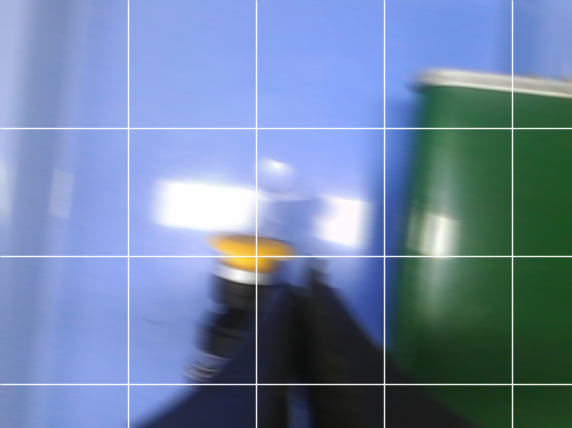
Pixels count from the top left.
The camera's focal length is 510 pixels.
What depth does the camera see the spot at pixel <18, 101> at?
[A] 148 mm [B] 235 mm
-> [B] 235 mm
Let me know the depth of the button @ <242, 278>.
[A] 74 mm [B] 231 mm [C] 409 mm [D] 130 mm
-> [B] 231 mm
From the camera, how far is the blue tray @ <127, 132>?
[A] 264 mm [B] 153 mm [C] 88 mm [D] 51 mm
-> [A] 264 mm
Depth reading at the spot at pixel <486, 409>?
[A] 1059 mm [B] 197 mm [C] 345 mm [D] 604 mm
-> [B] 197 mm
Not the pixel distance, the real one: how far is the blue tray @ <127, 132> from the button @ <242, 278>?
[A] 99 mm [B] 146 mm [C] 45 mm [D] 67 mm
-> [A] 99 mm
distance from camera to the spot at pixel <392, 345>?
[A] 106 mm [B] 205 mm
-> [B] 205 mm
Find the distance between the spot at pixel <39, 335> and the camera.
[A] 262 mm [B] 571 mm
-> [A] 262 mm
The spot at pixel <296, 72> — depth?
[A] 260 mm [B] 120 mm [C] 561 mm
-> [A] 260 mm
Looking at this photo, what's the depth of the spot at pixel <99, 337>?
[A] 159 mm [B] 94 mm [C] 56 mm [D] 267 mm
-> [D] 267 mm
